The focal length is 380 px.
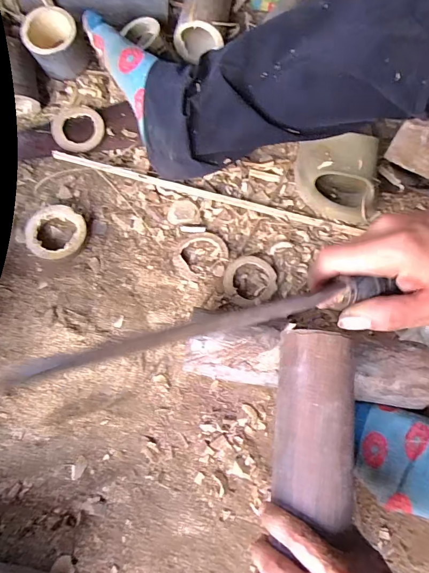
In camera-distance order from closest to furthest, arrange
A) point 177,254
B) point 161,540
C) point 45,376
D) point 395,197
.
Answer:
point 161,540, point 45,376, point 177,254, point 395,197

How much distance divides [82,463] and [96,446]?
0.021m

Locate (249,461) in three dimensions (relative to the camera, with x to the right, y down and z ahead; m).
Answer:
(0.038, 0.192, 0.411)

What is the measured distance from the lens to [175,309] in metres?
0.465

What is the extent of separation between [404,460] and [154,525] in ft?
0.885

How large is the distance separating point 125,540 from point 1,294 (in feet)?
1.023

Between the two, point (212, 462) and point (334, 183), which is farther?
point (334, 183)

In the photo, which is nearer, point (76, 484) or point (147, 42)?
point (76, 484)

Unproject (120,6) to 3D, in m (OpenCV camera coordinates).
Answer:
(-0.139, -0.414, 0.556)

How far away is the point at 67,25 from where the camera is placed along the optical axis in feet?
1.659

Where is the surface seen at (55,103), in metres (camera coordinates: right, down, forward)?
(-0.231, -0.267, 0.546)

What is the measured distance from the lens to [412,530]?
1.308ft

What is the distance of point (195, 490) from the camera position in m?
0.402

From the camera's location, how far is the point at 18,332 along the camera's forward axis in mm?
441

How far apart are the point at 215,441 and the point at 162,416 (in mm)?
66

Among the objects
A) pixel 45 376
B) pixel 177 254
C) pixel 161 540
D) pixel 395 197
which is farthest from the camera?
pixel 395 197

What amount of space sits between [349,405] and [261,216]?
0.276 metres

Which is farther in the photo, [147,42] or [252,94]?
[147,42]

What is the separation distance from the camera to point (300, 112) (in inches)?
17.94

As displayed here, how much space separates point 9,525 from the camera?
383mm

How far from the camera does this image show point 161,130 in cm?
46.9

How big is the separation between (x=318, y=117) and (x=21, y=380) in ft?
1.524

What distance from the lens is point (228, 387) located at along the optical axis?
1.434ft
